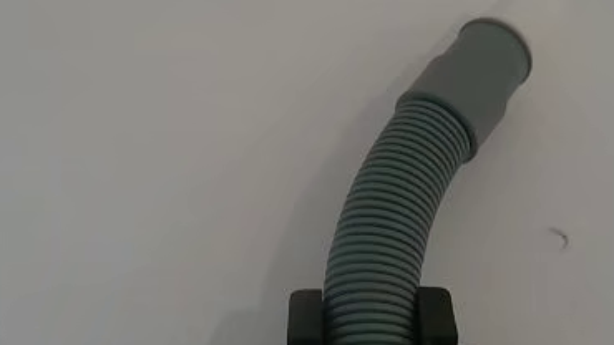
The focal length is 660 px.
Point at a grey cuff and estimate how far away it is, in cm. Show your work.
Location: (478, 75)
Edge pixels: (442, 53), (505, 110)
Apparent size = sqrt((505 - 442)**2 + (110 - 53)**2) = 85 px
Actual size ~ 2.5 cm
Depth = focal length * actual size / apparent size = 660 * 2.5 / 85 = 19.4 cm
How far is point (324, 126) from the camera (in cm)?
23.0
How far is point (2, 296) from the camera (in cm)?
20.6
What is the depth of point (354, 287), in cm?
15.5
